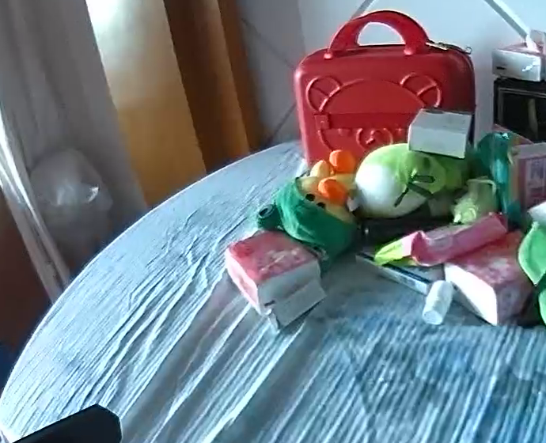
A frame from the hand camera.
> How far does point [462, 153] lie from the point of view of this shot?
59.1 cm
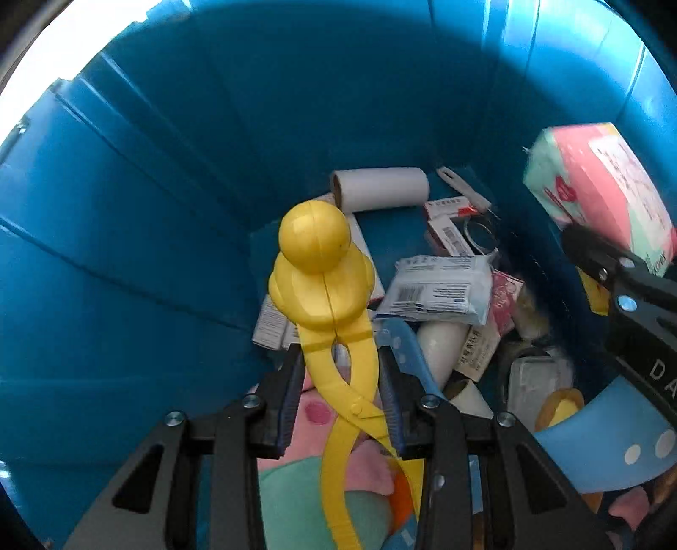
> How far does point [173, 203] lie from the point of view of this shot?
19.3 cm
